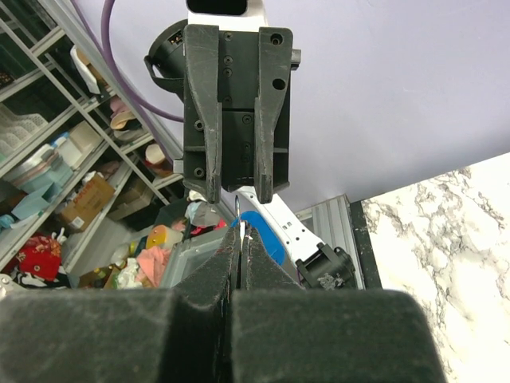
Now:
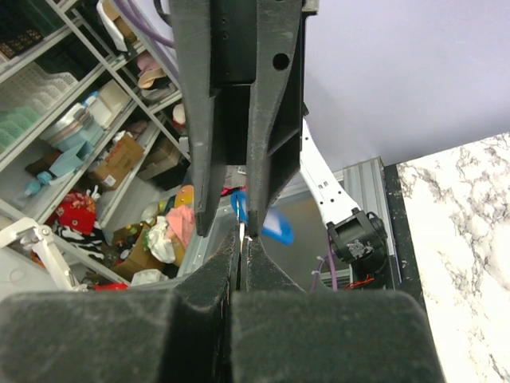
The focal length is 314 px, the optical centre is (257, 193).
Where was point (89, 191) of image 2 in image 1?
[55, 233]
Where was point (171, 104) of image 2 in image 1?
[144, 145]
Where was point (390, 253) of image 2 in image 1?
[359, 288]
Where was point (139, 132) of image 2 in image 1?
[110, 173]
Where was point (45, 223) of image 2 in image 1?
[3, 269]
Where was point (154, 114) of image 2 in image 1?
[127, 154]
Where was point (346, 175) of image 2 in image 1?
[314, 212]
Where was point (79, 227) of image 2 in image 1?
[41, 272]
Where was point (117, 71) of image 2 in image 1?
[89, 112]
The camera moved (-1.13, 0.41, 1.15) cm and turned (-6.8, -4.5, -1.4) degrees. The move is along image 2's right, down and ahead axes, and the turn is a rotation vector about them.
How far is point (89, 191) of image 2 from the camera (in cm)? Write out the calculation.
In image 1: (55, 233)
Lens distortion: small
Corrected for the turn = (55, 233) rotated by (6.8, 4.5, 1.4) degrees = (89, 190)
Disparity in y = 190 - 191 = -1 px, too small to triangulate
Depth ≈ 199.5 cm
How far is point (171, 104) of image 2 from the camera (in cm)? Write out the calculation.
In image 1: (144, 145)
Lens distortion: small
Corrected for the turn = (144, 145) rotated by (6.8, 4.5, 1.4) degrees = (170, 105)
Disparity in x = 170 - 171 = -1 px, too small to triangulate
Depth ≈ 242.6 cm
